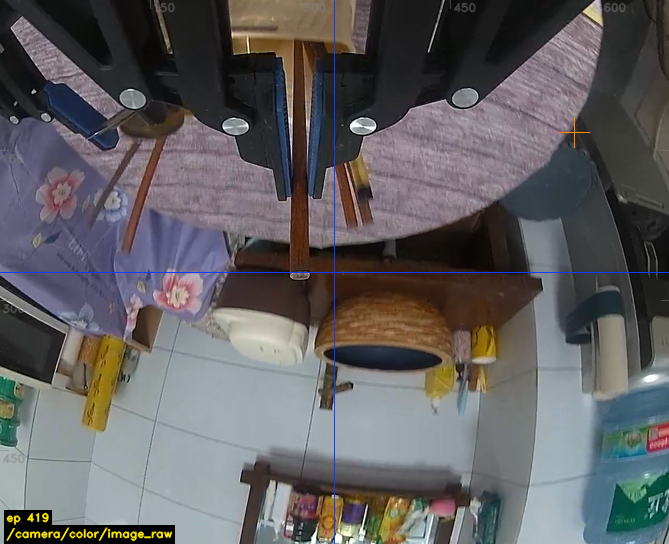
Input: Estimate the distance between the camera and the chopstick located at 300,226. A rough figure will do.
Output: 11 centimeters
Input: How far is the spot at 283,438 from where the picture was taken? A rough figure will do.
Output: 102 centimeters
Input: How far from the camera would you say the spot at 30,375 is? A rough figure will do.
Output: 64 centimeters
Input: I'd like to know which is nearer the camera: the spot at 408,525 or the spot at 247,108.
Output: the spot at 247,108
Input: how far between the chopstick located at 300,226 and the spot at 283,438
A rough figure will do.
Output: 109 centimeters
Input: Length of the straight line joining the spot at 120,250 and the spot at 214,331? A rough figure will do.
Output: 41 centimeters
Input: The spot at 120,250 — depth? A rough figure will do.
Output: 85 centimeters
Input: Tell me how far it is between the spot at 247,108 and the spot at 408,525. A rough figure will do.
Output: 113 centimeters
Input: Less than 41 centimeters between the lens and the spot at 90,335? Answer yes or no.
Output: no
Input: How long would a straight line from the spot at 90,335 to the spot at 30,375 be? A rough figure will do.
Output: 29 centimeters
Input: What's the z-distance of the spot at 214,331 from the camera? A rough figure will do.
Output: 104 centimeters
